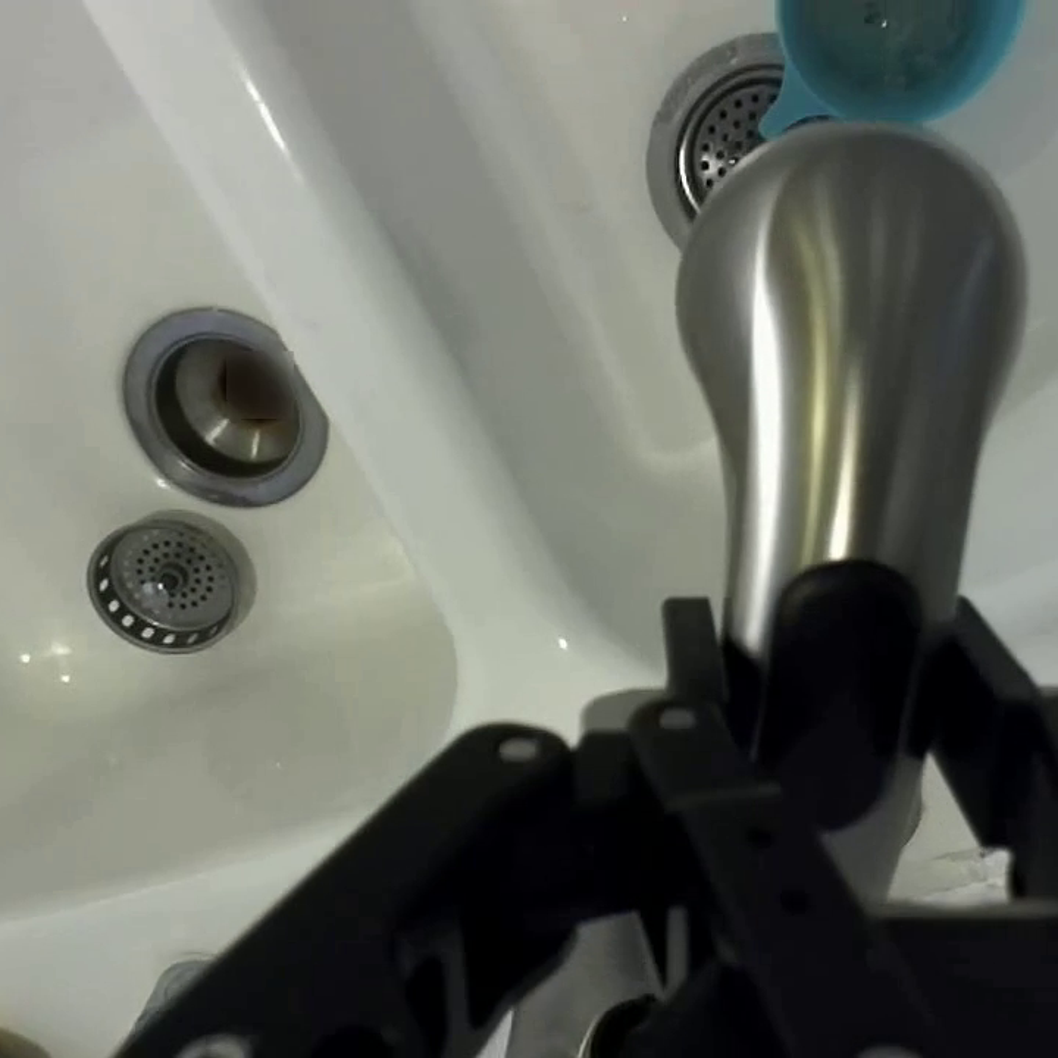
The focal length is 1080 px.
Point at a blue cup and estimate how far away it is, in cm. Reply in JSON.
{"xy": [888, 56], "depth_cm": 46.7}
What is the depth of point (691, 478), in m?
0.567
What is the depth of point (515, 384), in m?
0.466
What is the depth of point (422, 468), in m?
0.410
